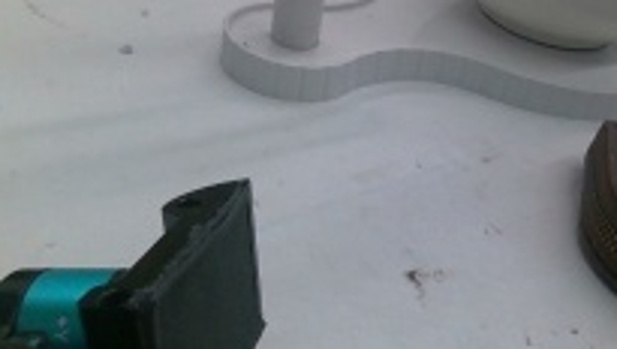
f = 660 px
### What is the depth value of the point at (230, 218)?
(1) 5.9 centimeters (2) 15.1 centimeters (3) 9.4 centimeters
3

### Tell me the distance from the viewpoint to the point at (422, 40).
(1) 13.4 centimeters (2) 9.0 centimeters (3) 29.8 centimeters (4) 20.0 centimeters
3

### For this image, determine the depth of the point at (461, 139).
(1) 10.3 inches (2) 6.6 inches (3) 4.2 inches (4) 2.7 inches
1

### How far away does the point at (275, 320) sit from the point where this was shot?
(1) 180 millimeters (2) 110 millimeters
1

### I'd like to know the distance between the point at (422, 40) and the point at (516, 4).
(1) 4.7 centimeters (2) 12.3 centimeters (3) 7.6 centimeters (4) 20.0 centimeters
1

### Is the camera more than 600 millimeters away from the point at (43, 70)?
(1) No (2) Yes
1

